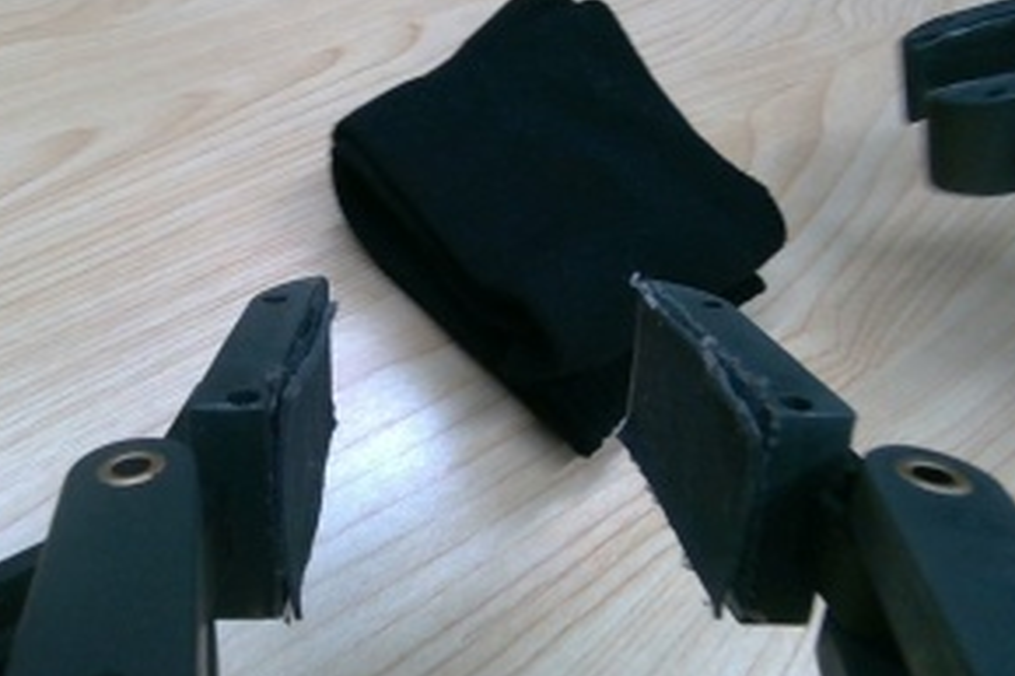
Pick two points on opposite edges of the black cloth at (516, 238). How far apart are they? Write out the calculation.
True span ≈ 8.2 cm
Edge pixels: (435, 317), (662, 99)
Span in pixels = √((662 - 435)² + (317 - 99)²) = 315 px
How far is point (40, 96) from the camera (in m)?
0.222
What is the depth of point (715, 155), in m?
0.190
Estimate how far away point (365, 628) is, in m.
0.140
